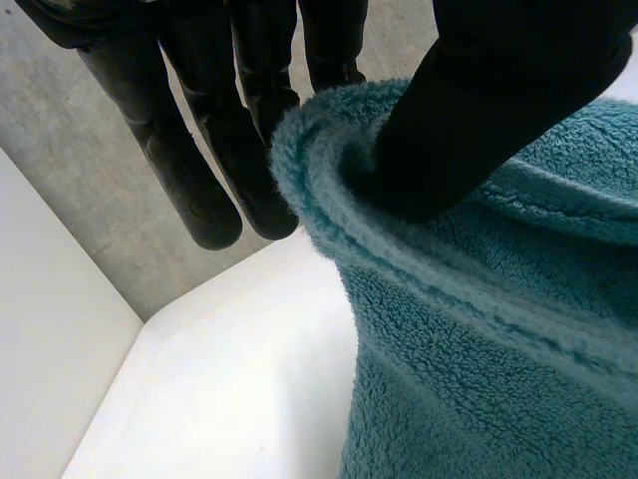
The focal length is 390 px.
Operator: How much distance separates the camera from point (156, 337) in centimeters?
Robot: About 56.6 centimetres.
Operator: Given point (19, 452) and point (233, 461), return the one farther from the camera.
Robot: Point (19, 452).
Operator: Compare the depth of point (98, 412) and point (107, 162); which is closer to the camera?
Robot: Point (98, 412).
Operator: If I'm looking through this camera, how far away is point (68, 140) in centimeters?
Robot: About 58.2 centimetres.
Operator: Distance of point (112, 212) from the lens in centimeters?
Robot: About 62.1 centimetres.
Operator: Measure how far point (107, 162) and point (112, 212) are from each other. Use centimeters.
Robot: About 7.8 centimetres.
